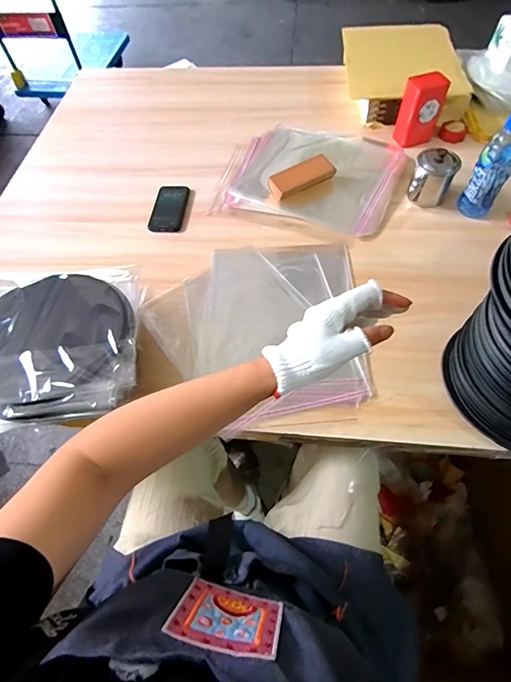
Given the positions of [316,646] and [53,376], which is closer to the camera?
[316,646]

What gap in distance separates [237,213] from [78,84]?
2.401 ft

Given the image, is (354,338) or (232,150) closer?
(354,338)

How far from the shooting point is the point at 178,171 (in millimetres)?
962

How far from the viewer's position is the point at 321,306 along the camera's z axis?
1.229 ft

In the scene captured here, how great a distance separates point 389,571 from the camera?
104.1 cm

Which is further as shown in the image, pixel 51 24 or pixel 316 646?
pixel 51 24

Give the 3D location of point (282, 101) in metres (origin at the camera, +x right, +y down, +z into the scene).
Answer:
(0.080, -0.697, 1.082)

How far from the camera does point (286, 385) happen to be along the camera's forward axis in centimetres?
35.8

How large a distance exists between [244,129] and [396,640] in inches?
44.67

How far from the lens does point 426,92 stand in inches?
33.64

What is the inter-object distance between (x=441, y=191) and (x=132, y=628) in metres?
0.928

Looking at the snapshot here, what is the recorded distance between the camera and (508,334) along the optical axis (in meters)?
0.479

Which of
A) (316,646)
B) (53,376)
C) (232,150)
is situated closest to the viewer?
(316,646)

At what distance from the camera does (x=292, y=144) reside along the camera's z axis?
3.101 ft

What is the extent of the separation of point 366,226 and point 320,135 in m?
0.337

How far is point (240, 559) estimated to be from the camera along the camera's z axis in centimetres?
48.7

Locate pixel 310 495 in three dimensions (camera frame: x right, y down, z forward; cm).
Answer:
(9.4, 26.3, 63.3)

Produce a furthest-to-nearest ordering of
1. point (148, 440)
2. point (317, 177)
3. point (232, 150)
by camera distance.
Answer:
1. point (232, 150)
2. point (317, 177)
3. point (148, 440)

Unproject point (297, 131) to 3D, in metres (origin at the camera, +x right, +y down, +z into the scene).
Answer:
(0.110, -0.551, 0.977)

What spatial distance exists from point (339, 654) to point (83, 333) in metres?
0.520

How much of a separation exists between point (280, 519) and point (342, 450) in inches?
6.33

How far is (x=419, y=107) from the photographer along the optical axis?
88.0 centimetres
